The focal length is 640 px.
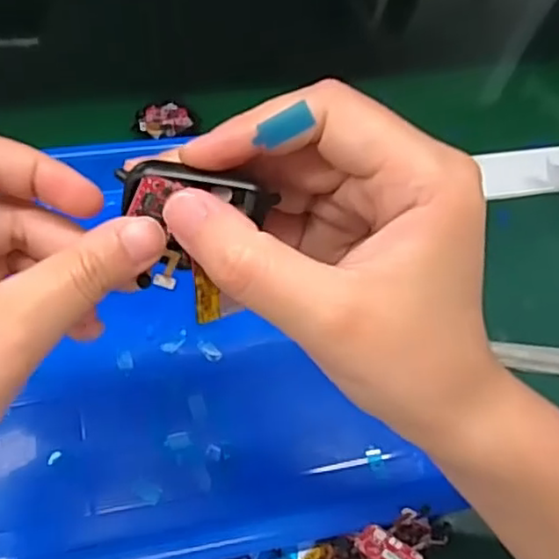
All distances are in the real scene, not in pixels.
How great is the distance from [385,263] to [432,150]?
0.032 meters

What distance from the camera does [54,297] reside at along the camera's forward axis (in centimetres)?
16.2

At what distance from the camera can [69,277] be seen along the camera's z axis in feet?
0.543

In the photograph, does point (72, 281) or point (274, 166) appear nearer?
point (72, 281)

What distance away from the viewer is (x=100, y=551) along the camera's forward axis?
12.59 inches

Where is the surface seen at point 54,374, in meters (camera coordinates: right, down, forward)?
(-0.119, 0.050, 0.327)

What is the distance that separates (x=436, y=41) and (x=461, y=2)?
141 mm

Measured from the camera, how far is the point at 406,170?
0.178 m

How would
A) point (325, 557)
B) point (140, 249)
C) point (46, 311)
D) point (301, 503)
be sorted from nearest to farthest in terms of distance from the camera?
point (46, 311)
point (140, 249)
point (325, 557)
point (301, 503)

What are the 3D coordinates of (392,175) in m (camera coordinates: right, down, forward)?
(0.029, -0.028, 0.179)

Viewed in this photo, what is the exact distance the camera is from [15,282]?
16.1 centimetres

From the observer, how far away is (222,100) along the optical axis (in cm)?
213.2

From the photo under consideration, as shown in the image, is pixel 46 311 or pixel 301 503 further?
pixel 301 503

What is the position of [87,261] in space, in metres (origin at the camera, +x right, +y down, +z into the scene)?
(-0.053, -0.005, 0.169)

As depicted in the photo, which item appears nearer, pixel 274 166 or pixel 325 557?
pixel 274 166

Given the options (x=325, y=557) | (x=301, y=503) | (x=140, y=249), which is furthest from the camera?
(x=301, y=503)

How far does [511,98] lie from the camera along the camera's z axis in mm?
1016

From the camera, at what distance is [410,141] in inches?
6.98

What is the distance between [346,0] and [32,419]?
184.2 cm

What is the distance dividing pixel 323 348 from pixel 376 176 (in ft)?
0.161

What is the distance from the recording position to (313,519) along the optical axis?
34.7cm

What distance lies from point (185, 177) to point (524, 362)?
292 millimetres

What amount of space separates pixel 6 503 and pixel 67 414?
0.169 ft
